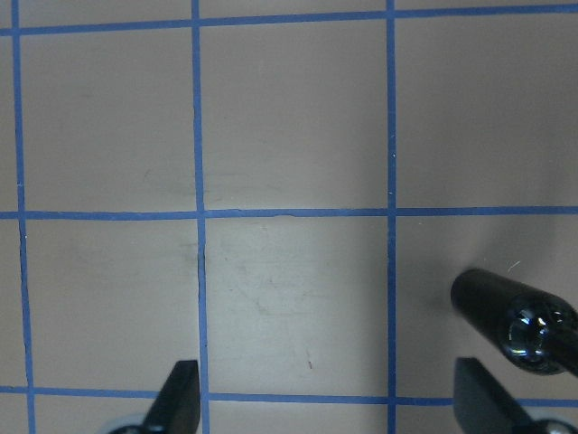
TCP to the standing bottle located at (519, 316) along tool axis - 0.193 meters
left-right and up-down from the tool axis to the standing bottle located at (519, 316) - right by 0.183 meters / down by 0.048 meters
